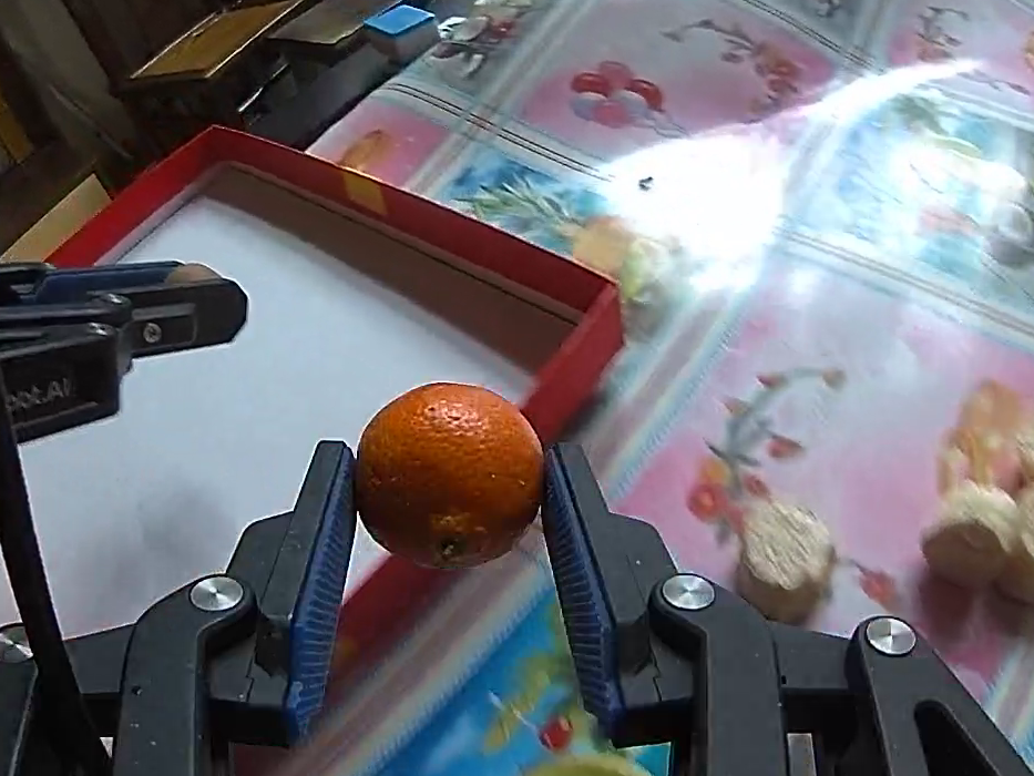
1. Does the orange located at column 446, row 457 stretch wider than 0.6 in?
Yes.
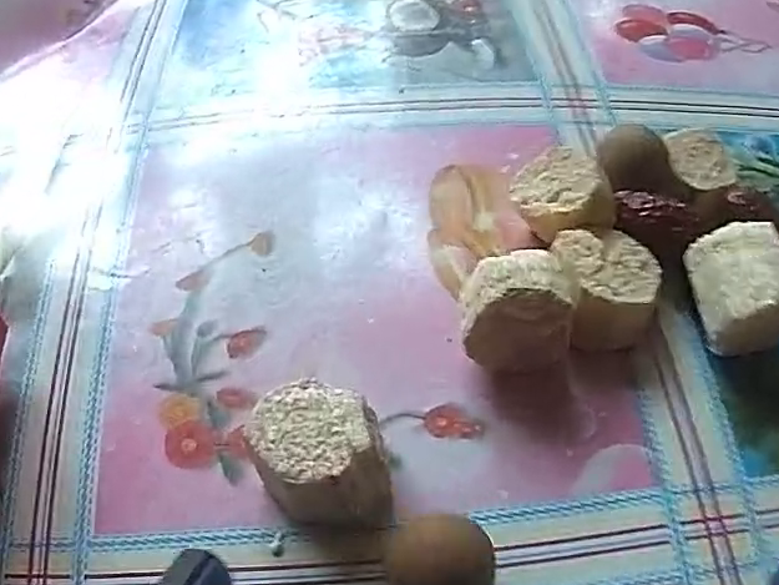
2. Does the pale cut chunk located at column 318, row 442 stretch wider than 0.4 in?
Yes.
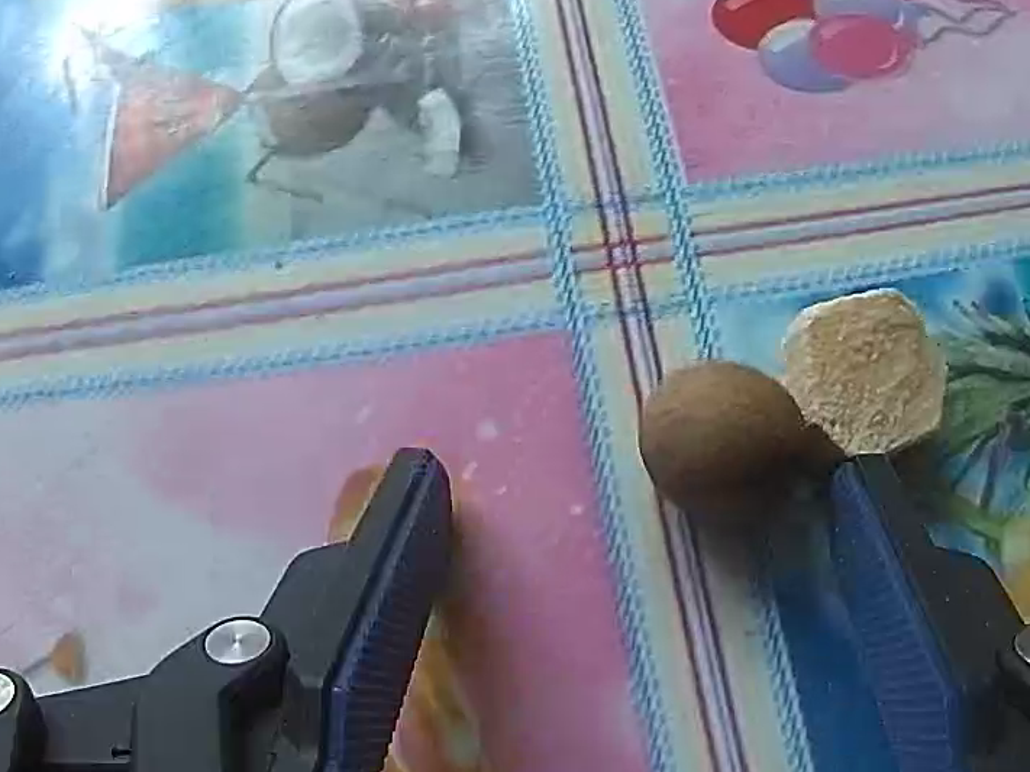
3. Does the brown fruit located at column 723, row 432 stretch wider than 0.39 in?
Yes.
